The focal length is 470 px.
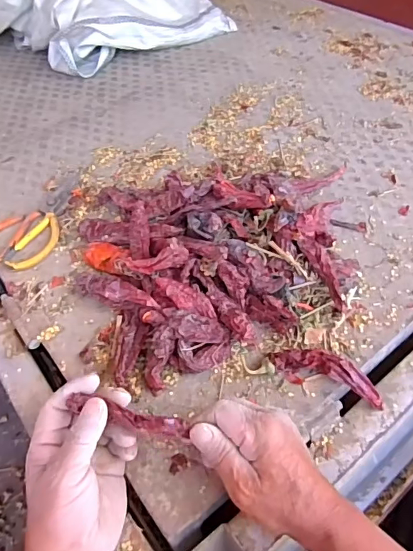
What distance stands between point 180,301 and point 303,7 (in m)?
0.90

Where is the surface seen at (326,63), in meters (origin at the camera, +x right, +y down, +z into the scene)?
(0.232, -0.410, 0.881)

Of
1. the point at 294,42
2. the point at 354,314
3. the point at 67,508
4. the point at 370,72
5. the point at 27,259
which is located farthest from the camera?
the point at 294,42

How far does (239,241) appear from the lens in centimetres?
53.7

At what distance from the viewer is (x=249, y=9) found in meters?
1.08

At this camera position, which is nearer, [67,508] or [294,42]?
[67,508]

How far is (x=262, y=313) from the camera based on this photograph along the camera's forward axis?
495 mm

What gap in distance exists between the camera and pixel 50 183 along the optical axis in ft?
2.25

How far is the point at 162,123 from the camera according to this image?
2.574 feet

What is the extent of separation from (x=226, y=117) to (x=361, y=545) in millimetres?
637

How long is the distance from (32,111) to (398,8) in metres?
1.28

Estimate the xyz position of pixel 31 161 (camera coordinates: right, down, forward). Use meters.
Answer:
(-0.277, -0.180, 0.731)

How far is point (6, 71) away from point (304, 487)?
0.96m

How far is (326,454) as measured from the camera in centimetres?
43.4

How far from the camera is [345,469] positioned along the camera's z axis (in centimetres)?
42.4

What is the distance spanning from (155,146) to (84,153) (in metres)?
0.12

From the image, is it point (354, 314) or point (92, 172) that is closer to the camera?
point (354, 314)

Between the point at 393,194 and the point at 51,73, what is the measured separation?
70.7 cm

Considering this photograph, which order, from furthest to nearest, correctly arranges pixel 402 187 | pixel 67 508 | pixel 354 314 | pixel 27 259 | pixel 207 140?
pixel 207 140 → pixel 402 187 → pixel 27 259 → pixel 354 314 → pixel 67 508

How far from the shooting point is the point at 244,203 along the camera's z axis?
1.889ft

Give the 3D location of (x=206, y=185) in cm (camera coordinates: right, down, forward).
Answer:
(0.0, -11.8, 60.6)

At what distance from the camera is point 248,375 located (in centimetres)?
47.0

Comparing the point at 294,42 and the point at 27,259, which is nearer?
the point at 27,259
